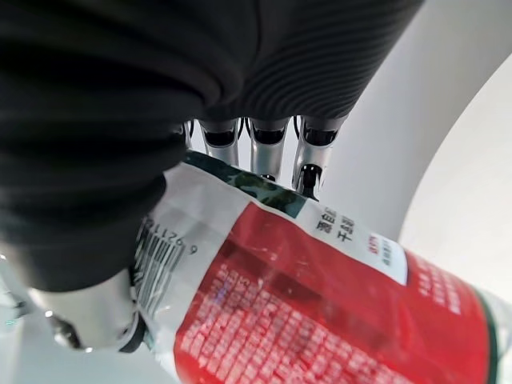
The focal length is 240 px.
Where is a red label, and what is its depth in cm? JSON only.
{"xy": [320, 320], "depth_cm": 6.6}
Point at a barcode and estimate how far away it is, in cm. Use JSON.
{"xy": [159, 252], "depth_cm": 7.4}
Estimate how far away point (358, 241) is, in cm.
8.4
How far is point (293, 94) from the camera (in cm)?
6.8
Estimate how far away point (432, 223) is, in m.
0.376
